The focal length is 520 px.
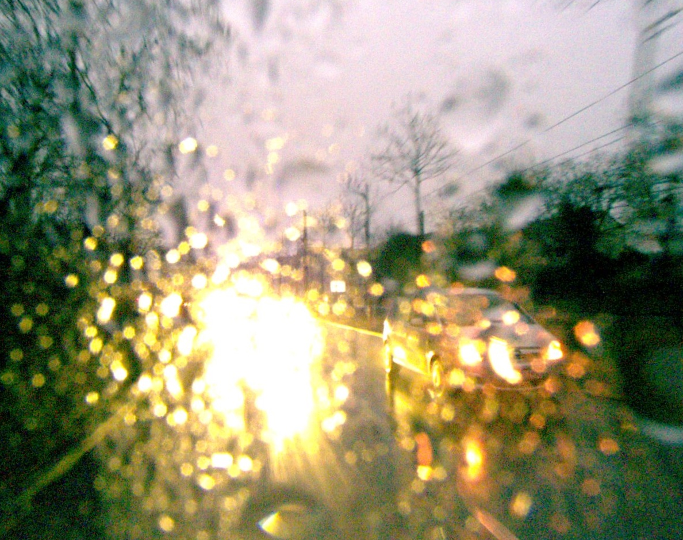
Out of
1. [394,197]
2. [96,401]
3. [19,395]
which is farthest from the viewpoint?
[394,197]

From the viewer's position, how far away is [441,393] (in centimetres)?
831

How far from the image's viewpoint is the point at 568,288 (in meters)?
46.6

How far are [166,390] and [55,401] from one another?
2.87 meters

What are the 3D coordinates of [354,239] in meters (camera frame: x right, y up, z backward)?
(0.46, 1.61, -28.93)

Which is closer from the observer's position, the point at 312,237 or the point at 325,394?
the point at 325,394

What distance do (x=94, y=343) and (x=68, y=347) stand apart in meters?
1.54

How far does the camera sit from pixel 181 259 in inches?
1556

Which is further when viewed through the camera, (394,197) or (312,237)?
(312,237)

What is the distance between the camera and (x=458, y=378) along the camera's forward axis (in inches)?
317

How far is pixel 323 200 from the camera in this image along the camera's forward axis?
3798cm

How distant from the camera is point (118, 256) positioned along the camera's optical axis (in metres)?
24.5

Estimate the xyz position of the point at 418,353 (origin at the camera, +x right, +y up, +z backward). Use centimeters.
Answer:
(113, -132, -844)

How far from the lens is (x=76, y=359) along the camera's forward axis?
31.9 ft

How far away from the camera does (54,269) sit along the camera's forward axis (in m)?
14.7

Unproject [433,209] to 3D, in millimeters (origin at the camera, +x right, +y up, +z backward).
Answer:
(6401, 4408, -41149)

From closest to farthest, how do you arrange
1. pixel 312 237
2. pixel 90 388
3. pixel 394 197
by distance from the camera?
pixel 90 388 < pixel 394 197 < pixel 312 237

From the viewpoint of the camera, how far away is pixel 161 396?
8688mm

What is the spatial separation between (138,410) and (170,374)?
3.50 m

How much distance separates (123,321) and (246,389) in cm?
495

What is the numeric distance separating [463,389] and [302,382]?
10.7ft

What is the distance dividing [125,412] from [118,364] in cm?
389

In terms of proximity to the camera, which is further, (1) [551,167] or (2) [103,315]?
(1) [551,167]
